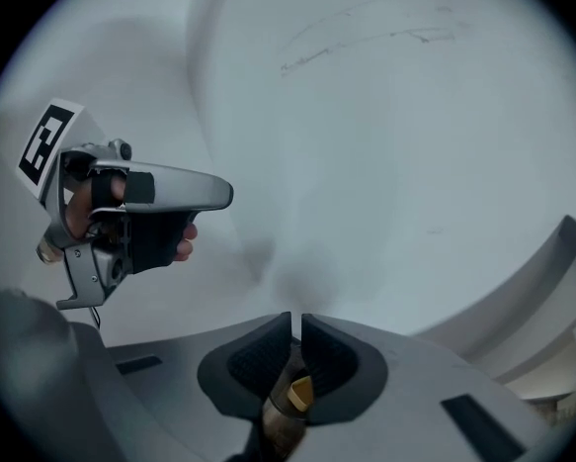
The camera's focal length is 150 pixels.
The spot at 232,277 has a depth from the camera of 40.3 centimetres.
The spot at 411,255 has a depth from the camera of 15.1 centimetres.
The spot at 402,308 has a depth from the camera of 18.3 centimetres.
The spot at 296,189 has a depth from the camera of 21.5 centimetres.
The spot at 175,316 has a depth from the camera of 29.9 centimetres.
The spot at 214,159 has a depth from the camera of 31.0 centimetres.
